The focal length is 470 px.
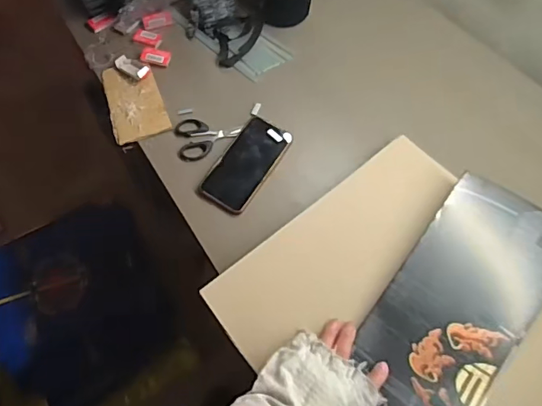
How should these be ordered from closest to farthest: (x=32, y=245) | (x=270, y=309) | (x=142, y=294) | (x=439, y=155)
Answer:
(x=270, y=309) < (x=439, y=155) < (x=32, y=245) < (x=142, y=294)

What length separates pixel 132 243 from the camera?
1.263 m

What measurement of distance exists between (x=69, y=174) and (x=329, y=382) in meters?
1.270

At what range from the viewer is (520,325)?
0.678m

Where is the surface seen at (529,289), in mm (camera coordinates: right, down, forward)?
(300, 94, 688)

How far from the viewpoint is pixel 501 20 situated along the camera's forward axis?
0.998 metres

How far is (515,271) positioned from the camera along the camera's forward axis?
27.08 inches

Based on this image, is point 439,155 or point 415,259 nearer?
point 415,259

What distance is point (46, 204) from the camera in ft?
5.018

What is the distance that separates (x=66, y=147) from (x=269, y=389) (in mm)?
1301

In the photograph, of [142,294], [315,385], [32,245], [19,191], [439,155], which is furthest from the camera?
[19,191]

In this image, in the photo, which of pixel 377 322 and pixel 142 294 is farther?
pixel 142 294

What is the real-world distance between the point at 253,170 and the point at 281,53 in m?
0.262

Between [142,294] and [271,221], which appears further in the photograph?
[142,294]

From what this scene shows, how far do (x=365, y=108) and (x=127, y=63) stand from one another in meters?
0.434

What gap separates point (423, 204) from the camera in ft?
2.342

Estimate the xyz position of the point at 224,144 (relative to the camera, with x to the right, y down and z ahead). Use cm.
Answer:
(-7.8, -9.8, 76.8)

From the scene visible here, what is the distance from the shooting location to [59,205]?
1.543 m

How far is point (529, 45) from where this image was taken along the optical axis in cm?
98.4

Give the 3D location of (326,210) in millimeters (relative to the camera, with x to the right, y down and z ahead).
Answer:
(71, 6, 709)

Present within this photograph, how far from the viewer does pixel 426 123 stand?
0.824m

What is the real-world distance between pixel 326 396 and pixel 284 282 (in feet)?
0.468

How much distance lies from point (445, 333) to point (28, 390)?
103.5cm
